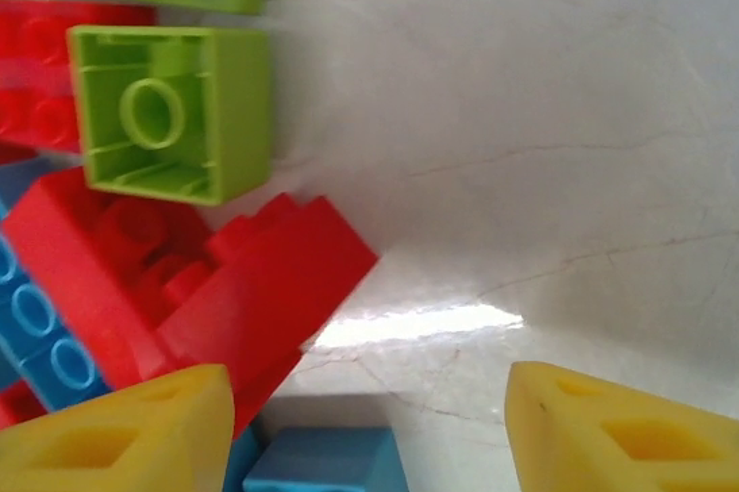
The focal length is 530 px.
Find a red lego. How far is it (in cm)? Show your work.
Position in the image: (27, 107)
Edges: (55, 149), (63, 2)
Apparent span = sqrt((63 - 55)^2 + (149 - 2)^2) = 147 px
Real span ≈ 3.0 cm
Distance = focal length * real span / apparent span = 530 * 3.0 / 147 = 10.8 cm
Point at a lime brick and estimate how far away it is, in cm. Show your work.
Position in the image: (173, 99)
Edges: (80, 114), (270, 117)
Apparent span = sqrt((270 - 80)^2 + (117 - 114)^2) = 190 px
Real span ≈ 3.7 cm
Distance = focal length * real span / apparent span = 530 * 3.7 / 190 = 10.3 cm
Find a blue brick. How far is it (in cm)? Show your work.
Position in the image: (312, 471)
Edges: (253, 470), (401, 470)
Apparent span = 401 - 253 = 148 px
Real span ≈ 3.5 cm
Distance = focal length * real span / apparent span = 530 * 3.5 / 148 = 12.5 cm
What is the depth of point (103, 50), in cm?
10.2
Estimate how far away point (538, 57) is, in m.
0.094
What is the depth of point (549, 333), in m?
0.106
